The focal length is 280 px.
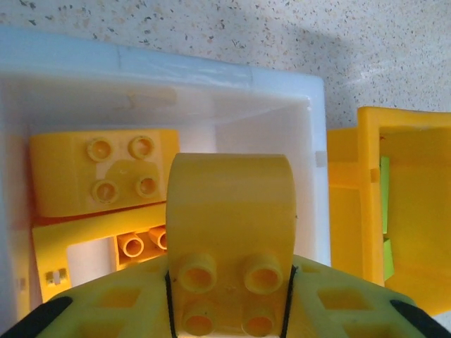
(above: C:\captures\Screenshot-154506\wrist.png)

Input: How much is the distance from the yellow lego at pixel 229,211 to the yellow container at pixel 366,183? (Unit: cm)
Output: about 9.9 cm
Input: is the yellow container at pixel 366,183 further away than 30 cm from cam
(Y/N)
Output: N
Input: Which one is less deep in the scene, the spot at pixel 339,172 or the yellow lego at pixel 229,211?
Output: the yellow lego at pixel 229,211
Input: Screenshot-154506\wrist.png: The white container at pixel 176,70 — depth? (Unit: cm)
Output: about 8.3 cm
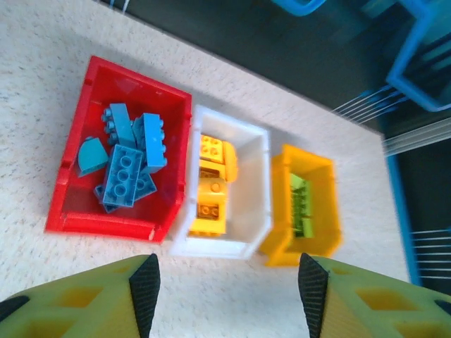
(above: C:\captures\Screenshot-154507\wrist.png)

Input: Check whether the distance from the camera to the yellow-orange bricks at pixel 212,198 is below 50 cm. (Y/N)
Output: Y
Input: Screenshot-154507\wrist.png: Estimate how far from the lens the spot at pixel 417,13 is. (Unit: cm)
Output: about 41.9 cm
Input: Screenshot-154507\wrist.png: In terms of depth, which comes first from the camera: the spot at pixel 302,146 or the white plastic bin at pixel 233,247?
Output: the white plastic bin at pixel 233,247
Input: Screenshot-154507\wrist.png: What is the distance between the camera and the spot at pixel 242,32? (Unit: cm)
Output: about 45.6 cm
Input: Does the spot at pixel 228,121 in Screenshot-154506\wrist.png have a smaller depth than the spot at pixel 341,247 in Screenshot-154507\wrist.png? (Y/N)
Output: Y
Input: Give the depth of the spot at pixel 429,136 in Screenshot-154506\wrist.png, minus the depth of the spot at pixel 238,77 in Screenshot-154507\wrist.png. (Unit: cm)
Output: -31.3 cm
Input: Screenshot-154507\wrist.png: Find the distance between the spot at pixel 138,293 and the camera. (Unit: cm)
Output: about 7.8 cm
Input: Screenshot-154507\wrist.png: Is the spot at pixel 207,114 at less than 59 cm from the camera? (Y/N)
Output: Y
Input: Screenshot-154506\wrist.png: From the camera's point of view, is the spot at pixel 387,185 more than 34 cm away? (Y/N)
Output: N
